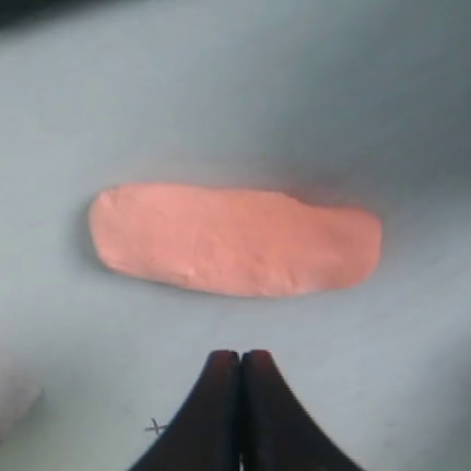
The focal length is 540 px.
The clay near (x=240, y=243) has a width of 3.1 cm.
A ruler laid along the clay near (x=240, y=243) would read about 8.3 cm.
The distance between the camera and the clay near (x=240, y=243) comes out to 15.1 cm.
